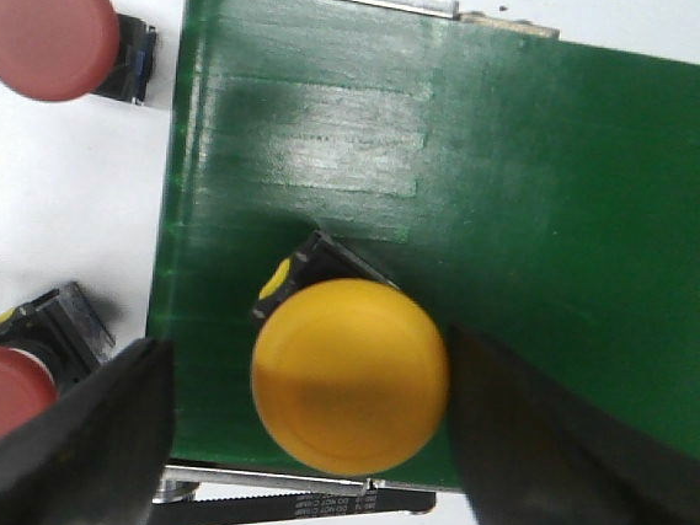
- With y measured upward from the image's bottom edge, is the y of the red button at <48, 35> less than the y of the yellow button at <351, 367>? Answer in JSON.
- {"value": "no"}
- If you numbered the yellow button at <351, 367> and the red button at <48, 35> from right to left, which would get number 1: the yellow button at <351, 367> or the red button at <48, 35>? Answer in JSON.
- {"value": "the yellow button"}
- A tool is carried from the red button at <48, 35> straight over to the yellow button at <351, 367>. Does it head right or left in the picture? Answer in JSON.
- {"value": "right"}
